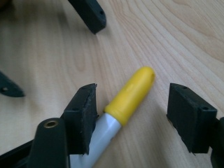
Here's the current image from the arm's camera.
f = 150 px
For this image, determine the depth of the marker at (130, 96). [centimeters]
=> About 9.7 cm.
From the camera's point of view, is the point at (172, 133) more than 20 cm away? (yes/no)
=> No
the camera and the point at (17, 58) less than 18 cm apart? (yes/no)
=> Yes
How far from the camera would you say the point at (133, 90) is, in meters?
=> It's 0.098 m away.
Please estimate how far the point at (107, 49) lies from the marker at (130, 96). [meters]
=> Estimated: 0.058 m.
